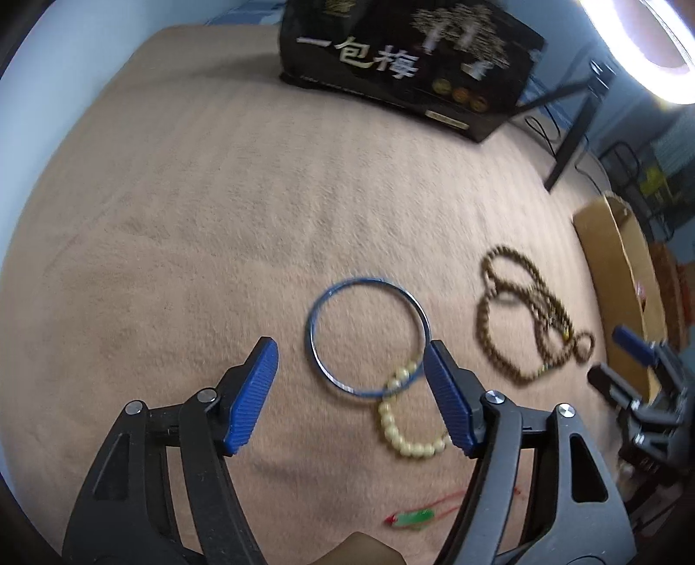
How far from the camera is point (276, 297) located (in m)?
0.144

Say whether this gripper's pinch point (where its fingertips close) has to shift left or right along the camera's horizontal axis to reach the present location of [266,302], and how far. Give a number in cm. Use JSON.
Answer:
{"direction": "left", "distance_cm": 4.5}

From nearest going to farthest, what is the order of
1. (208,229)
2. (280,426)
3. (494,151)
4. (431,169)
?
1. (280,426)
2. (208,229)
3. (431,169)
4. (494,151)

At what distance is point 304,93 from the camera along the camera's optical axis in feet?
0.690

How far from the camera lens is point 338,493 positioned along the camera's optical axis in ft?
0.372

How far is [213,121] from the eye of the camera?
0.176 m

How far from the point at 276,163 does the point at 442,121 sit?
173mm

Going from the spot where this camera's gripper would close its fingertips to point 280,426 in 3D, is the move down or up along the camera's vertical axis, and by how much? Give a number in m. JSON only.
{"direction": "down", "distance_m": 0.045}

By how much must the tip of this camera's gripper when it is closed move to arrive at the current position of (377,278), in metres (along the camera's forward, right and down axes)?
(0.030, 0.018, -0.032)

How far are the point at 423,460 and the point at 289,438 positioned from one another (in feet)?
0.266

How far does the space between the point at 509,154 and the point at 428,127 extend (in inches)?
4.62

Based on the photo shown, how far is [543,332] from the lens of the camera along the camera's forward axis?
17.7 cm

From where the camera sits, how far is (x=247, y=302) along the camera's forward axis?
139 millimetres

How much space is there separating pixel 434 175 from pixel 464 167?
0.043 meters

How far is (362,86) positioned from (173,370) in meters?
0.271

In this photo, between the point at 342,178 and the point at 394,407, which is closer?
the point at 394,407

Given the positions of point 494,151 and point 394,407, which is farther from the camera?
point 494,151

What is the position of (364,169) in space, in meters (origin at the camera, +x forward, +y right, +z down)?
(0.189, 0.012, -0.078)

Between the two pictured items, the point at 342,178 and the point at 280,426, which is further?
the point at 342,178

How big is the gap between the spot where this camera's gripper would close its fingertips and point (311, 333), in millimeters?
22

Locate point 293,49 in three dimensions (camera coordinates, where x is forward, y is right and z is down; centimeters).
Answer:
(17.7, -5.0, -20.6)

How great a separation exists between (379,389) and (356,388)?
13mm

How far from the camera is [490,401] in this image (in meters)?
0.069

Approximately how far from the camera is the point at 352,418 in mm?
131

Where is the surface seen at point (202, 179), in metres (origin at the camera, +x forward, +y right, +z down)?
(0.157, -0.101, -0.066)

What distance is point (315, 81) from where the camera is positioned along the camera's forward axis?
0.211 m

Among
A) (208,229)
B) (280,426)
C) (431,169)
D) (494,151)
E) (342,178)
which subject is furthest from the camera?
(494,151)
